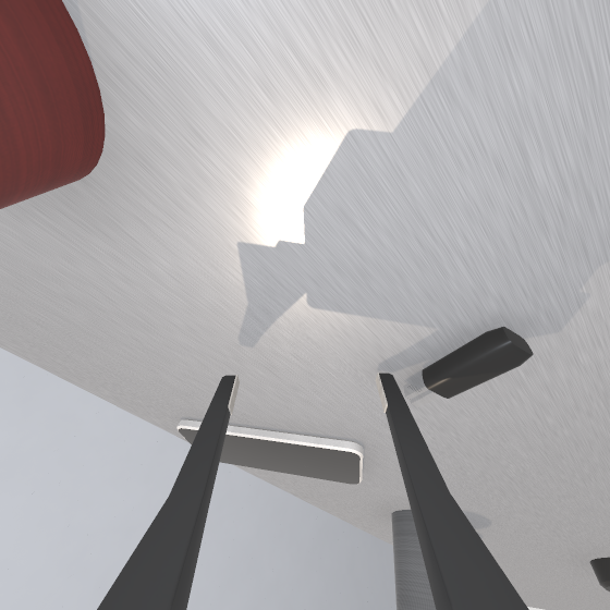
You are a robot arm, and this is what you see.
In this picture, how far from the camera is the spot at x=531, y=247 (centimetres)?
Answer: 8.4
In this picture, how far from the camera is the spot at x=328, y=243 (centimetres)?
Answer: 9.6
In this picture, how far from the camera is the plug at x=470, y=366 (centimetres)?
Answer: 10.8
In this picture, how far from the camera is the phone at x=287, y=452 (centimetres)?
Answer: 21.8
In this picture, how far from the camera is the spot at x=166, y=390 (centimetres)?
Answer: 20.1
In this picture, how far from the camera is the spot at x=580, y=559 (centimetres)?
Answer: 29.5
